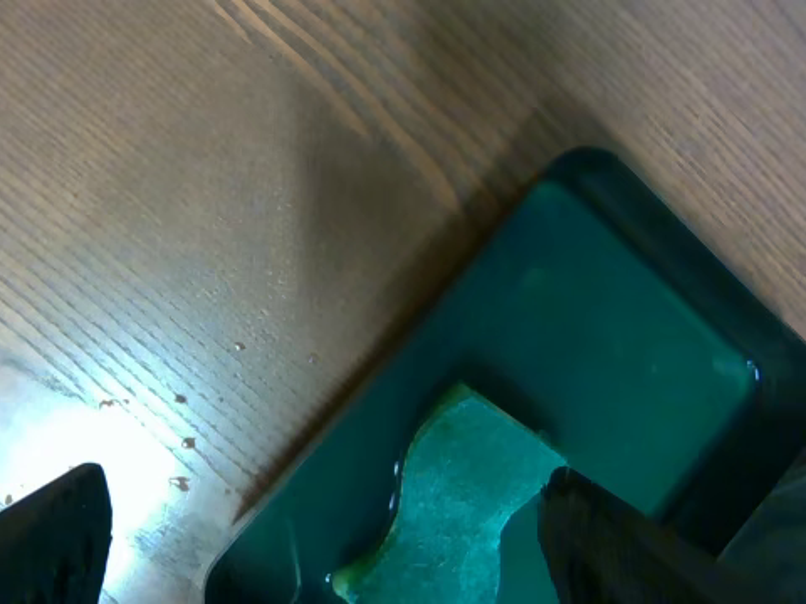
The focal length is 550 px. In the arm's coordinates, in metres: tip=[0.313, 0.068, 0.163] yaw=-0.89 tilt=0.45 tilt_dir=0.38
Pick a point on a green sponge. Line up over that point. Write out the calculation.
Green sponge: pixel (481, 463)
Going straight down, the gripper lands at: (273, 362)
Offset right in the image ≈ 0.095 m
Offset up in the image ≈ -0.045 m
Image right, in the arm's axes = (cos(yaw), sin(yaw)) = (cos(-0.89), sin(-0.89)) = (0.629, -0.777)
Image up, in the arm's axes = (-sin(yaw), cos(yaw)) = (0.777, 0.629)
Move = offset right × image right + offset up × image up = 0.095 × (0.629, -0.777) + (-0.045) × (0.777, 0.629) = (0.025, -0.102) m
Target = tip + move = (0.313, 0.068) + (0.025, -0.102) = (0.338, -0.034) m
Distance to move = √(0.025² + (-0.102)²) = 0.105 m
Lined up to begin with (within 0.02 m)? 0.105 ≥ 0.02, so no
